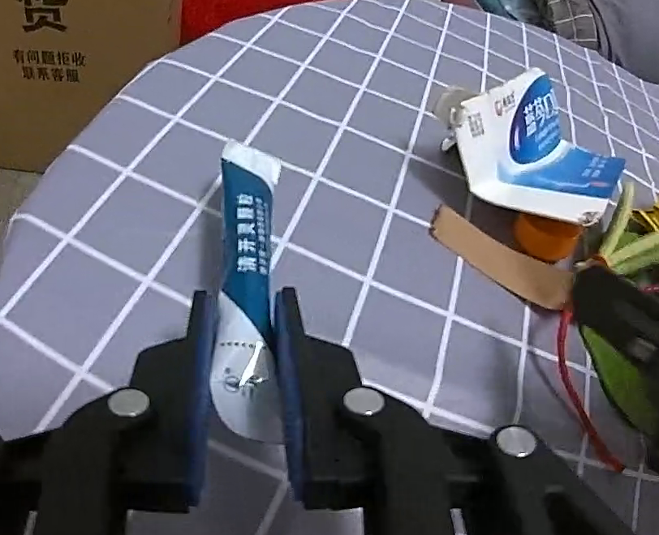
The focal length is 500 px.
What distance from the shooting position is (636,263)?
7.42 inches

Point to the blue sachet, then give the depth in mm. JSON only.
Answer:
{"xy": [248, 239], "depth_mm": 138}

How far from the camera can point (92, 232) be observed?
16.2 cm

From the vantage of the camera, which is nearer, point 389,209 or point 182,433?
point 182,433

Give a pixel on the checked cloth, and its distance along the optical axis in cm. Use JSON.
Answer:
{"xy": [398, 93], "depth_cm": 25.8}

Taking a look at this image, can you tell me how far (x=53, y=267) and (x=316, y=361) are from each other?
0.345 feet

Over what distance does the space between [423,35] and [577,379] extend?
0.791ft

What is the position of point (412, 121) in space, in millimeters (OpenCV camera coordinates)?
(44, -73, 247)

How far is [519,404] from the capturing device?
167 millimetres

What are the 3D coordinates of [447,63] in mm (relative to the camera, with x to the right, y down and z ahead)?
(79, -126, 294)

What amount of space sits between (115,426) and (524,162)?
223 millimetres

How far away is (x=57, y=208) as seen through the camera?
0.164 metres

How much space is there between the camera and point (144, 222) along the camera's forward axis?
0.559ft

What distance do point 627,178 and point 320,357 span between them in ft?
0.888

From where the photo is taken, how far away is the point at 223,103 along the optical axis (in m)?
0.219

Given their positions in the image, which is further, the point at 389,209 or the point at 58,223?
the point at 389,209

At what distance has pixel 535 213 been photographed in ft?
0.619

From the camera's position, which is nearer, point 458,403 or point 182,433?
point 182,433

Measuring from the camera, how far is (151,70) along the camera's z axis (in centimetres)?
22.1
